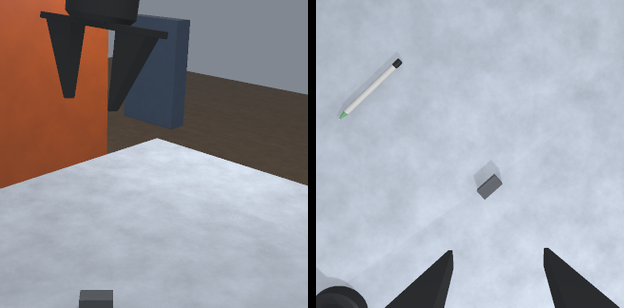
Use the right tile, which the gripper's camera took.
1. the pen at (371, 88) relative to the jaws, all three axes please
I need it in mm.
left by 183, up by 111, forward by 232
2. Align with the block at (489, 186): left or right?
left
3. How much further along its pointing direction must the tool tip go to reach the level of the block at (489, 186)? I need it in mm.
207
